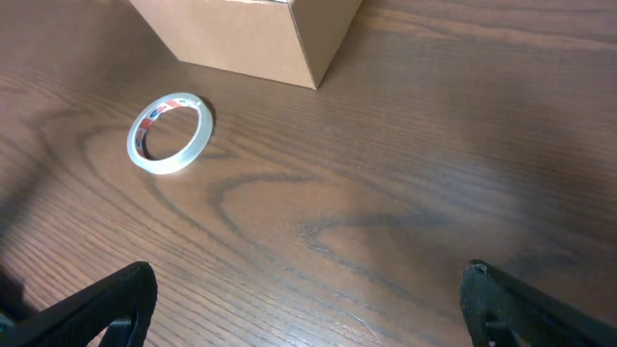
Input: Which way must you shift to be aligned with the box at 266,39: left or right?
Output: left
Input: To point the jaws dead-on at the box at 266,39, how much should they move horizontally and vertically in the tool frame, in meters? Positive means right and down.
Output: [-0.036, -0.064]
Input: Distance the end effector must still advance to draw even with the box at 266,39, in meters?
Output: 0.229
